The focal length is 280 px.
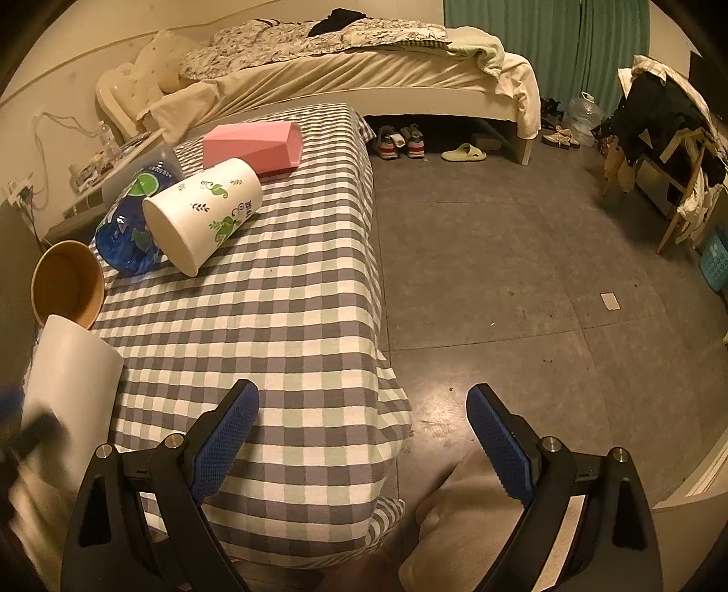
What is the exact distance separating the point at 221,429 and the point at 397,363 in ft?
2.063

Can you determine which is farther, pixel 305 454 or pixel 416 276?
pixel 416 276

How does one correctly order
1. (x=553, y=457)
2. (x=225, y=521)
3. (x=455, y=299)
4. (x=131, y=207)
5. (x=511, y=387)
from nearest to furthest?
1. (x=553, y=457)
2. (x=225, y=521)
3. (x=131, y=207)
4. (x=511, y=387)
5. (x=455, y=299)

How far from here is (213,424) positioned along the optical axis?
0.078 meters

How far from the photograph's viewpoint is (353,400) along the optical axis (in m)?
0.129

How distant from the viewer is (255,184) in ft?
0.629

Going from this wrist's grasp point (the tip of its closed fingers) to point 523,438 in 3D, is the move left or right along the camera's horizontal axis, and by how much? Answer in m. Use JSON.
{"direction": "right", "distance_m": 0.049}

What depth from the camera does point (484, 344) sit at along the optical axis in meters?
0.686

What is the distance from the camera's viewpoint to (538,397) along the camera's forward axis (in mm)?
588

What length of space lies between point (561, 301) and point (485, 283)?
272mm

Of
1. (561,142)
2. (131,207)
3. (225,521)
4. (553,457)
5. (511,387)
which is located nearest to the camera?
(553,457)

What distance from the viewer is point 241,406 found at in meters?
0.096

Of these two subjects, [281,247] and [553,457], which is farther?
[281,247]

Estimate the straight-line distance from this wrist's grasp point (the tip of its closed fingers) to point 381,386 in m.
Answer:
0.031

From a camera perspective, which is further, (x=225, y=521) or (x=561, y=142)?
(x=561, y=142)

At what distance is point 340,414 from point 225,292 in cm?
11.3

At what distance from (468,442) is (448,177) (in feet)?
3.482

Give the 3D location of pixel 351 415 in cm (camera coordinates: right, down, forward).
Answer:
(-0.6, 5.1, 12.5)

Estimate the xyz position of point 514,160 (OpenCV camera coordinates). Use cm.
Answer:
(82.6, -80.1, 122.7)

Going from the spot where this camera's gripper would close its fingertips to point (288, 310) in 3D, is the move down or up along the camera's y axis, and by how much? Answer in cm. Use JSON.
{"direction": "up", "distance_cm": 3.4}

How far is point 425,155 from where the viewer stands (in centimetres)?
125.2

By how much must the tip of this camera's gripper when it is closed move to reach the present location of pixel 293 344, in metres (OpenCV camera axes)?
(-0.039, -0.016, 0.019)

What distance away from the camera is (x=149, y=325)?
165 mm

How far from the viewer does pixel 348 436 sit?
0.390 ft

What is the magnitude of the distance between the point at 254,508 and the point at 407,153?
143.1cm

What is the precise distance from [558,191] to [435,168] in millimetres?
648

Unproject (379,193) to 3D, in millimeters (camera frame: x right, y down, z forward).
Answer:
(63, -460, 1080)
